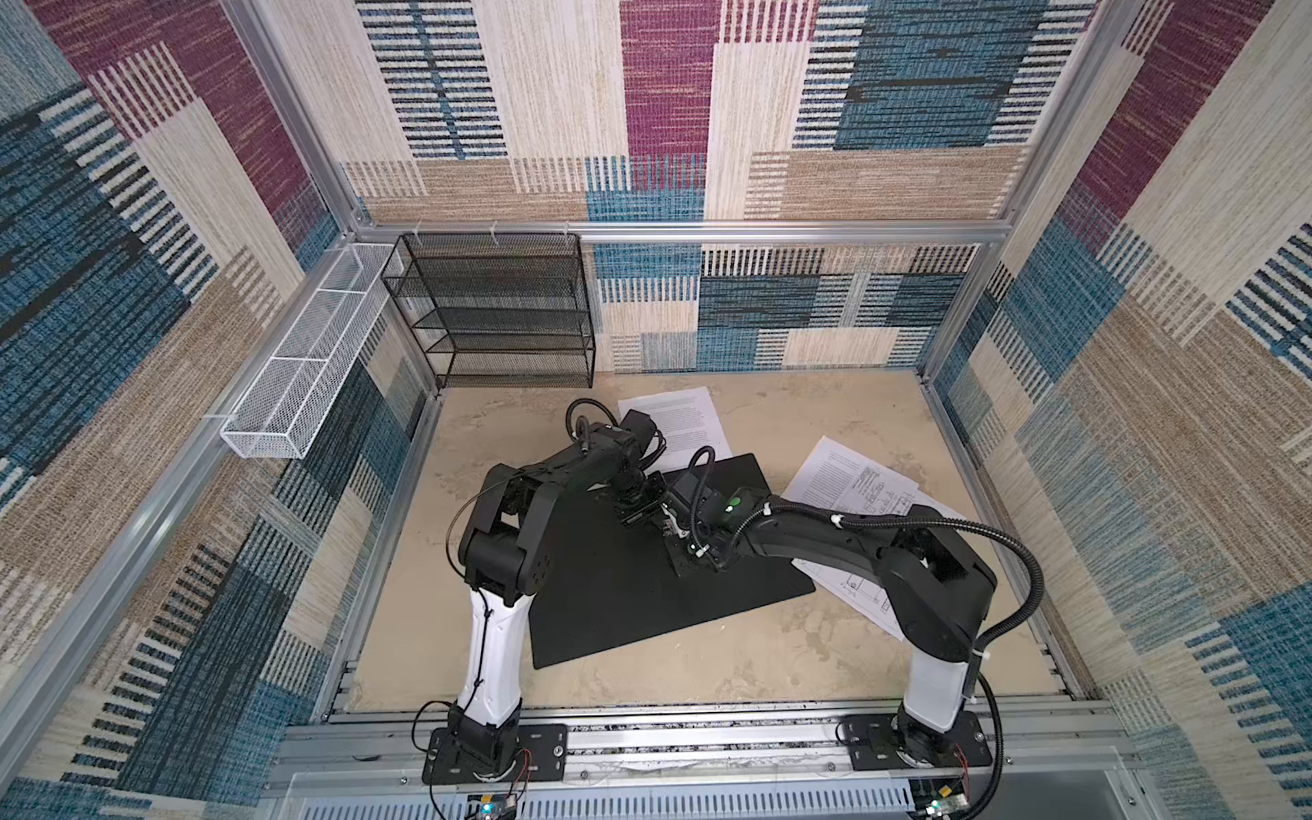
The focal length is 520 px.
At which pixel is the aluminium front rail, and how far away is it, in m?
(1039, 747), 0.752 m
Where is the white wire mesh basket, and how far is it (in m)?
(286, 410), 0.720 m
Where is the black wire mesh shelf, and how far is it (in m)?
(486, 310), 1.126 m
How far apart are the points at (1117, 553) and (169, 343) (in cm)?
128.3
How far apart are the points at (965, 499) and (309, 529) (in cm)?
118.2
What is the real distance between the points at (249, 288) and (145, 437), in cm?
25.4
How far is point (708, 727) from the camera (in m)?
0.78
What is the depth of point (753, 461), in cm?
106.9
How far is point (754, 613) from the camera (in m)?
0.88
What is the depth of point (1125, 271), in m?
0.73
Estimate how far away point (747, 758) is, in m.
0.75
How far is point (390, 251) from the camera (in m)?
0.91
